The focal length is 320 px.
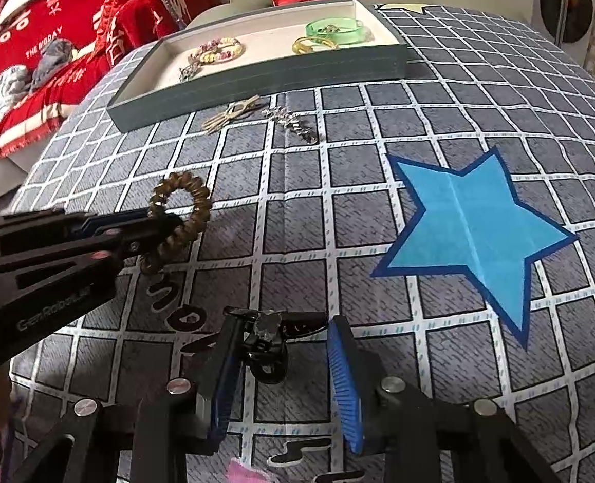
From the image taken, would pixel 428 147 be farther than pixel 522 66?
No

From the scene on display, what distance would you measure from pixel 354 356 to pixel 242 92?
0.826ft

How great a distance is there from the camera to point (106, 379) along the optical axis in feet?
0.46

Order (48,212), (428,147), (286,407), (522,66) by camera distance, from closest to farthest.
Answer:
(286,407) → (48,212) → (428,147) → (522,66)

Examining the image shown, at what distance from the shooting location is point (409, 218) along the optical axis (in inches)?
6.65

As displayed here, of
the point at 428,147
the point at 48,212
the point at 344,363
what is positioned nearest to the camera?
the point at 344,363

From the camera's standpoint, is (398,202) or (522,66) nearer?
(398,202)

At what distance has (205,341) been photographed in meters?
0.15

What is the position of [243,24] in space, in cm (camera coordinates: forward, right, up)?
(37.1, -7.4, 31.1)

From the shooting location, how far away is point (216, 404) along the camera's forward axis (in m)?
0.07

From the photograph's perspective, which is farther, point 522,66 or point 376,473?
point 522,66

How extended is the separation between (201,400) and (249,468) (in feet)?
0.24

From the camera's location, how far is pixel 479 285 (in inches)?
5.51

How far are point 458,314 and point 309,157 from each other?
5.36 inches

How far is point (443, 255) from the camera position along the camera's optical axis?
0.501ft

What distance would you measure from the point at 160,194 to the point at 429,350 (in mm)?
160

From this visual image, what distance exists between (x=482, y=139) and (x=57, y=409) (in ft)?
1.11

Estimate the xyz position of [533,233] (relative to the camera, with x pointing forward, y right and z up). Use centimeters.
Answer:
(14.9, 14.0, 0.6)

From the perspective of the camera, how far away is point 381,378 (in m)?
0.08

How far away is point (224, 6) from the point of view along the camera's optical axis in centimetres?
76.2

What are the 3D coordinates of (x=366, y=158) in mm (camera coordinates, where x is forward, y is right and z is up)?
(200, 45, 55)

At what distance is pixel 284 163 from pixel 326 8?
0.32m

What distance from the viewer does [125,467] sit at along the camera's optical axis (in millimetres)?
112
